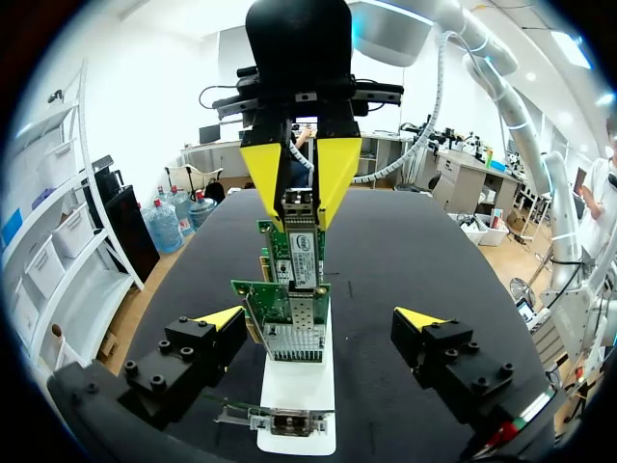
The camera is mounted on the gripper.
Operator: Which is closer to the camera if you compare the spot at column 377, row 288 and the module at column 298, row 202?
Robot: The module at column 298, row 202
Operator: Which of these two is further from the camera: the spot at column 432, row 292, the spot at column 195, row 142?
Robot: The spot at column 195, row 142
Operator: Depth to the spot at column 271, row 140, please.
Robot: 10.6 centimeters
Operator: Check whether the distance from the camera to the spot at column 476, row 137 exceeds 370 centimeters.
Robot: Nope
